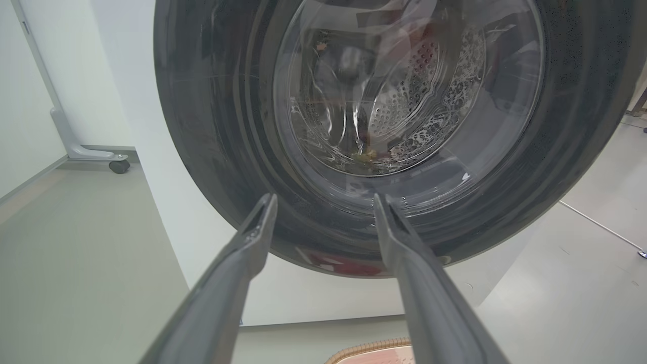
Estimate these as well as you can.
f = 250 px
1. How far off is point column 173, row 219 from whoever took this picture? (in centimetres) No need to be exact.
34 cm from the camera.
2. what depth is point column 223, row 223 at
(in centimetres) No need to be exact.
I'd estimate 35 cm.
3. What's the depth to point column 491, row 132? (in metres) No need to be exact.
I'd estimate 0.32 m.
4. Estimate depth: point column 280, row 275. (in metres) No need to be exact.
About 0.42 m from the camera.
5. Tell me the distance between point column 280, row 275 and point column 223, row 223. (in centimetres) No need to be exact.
~14 cm
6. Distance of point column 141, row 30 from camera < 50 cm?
Yes
